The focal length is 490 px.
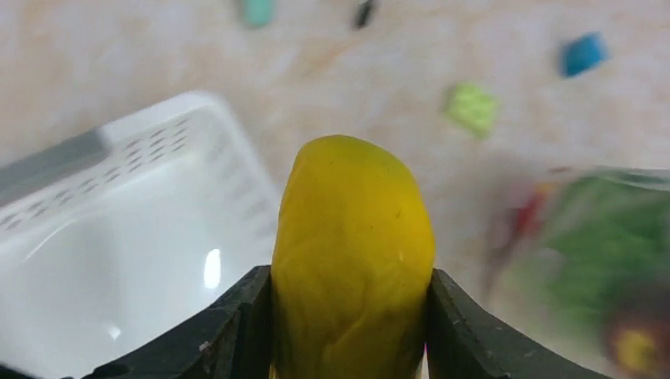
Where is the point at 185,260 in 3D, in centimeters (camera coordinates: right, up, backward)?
(-10.2, -4.9, -33.1)

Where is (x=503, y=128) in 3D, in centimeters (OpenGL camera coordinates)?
(16.1, 5.8, -46.2)

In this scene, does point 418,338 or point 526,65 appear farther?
point 526,65

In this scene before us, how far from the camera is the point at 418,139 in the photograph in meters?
0.423

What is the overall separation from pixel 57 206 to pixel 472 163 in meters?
0.329

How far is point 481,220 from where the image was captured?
17.08 inches

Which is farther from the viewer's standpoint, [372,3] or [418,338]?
[372,3]

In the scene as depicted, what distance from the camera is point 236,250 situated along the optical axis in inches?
13.51

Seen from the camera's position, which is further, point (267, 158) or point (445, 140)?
point (445, 140)

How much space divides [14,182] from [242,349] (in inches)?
7.73

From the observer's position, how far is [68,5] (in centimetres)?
33.7

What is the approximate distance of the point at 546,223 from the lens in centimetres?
36.9

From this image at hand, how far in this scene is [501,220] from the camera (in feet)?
1.453

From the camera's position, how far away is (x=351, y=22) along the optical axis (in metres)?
0.419

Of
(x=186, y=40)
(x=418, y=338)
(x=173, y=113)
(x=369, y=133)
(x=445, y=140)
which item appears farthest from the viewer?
(x=445, y=140)

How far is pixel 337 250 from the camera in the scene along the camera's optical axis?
0.115 m

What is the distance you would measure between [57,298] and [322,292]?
254mm

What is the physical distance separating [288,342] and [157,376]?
0.054 metres

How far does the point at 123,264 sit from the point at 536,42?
0.437 m

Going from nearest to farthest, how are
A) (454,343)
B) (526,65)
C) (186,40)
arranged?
(454,343) → (186,40) → (526,65)

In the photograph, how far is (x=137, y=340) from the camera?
1.020ft

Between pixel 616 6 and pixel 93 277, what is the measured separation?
0.604 meters

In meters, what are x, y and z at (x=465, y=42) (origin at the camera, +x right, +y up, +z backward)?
(0.124, 0.139, -0.463)
